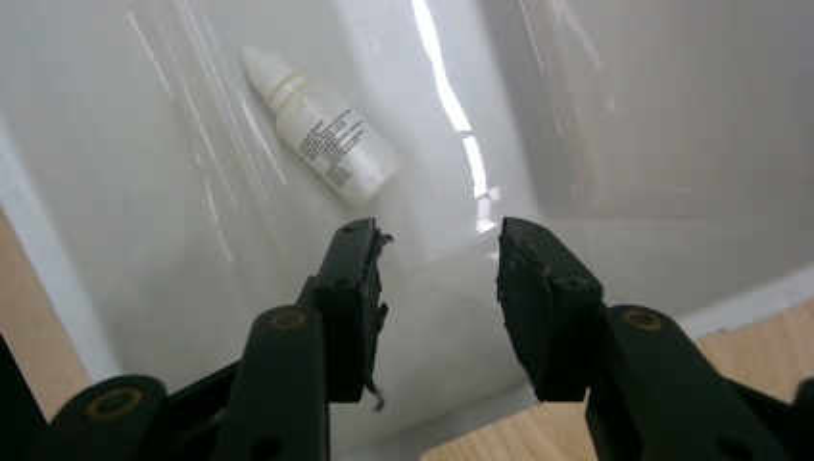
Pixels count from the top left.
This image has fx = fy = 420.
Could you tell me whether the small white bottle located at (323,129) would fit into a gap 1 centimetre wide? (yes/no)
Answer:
No
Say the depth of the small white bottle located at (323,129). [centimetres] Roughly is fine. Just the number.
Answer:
20
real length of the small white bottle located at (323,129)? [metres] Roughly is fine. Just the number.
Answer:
0.09
